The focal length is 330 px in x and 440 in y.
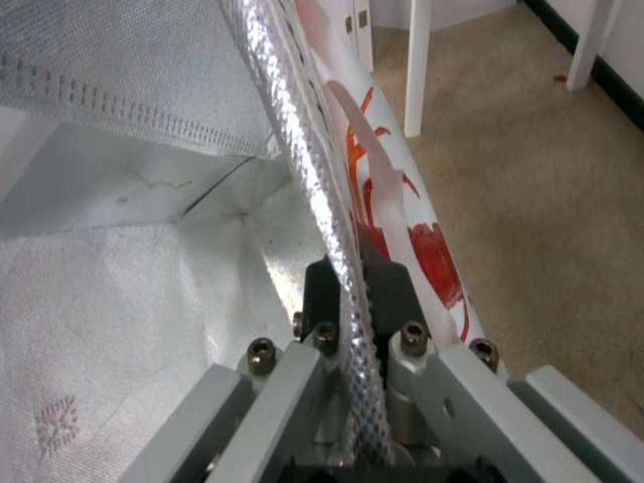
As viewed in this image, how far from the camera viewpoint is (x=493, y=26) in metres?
1.226

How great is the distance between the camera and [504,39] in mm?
1175

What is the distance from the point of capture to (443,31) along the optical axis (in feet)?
4.205

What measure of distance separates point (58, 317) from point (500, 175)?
3.231 ft

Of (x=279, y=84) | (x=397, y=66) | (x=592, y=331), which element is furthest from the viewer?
(x=397, y=66)

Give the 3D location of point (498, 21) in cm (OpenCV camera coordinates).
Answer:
(67.5, -64.0, 123.3)

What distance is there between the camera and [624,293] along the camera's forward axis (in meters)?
0.691

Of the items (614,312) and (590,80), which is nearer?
(614,312)

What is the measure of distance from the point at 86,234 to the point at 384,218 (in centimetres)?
19.2

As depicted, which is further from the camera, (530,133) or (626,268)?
(530,133)

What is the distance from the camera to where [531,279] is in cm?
74.8

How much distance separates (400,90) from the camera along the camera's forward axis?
1167 millimetres

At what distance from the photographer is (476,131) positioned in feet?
3.282

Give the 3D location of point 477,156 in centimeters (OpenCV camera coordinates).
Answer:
(46.0, -19.3, 95.5)

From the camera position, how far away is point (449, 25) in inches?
50.79

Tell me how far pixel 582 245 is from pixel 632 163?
0.254m

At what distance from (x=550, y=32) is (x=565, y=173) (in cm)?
52.5

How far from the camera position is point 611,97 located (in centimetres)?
94.3

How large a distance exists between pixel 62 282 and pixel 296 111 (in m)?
0.195

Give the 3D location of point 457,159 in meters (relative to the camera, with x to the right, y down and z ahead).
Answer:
(0.403, -0.190, 0.967)

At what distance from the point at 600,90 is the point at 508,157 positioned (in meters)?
0.342

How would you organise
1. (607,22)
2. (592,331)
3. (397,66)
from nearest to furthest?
(592,331) < (607,22) < (397,66)

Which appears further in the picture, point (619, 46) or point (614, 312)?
point (619, 46)
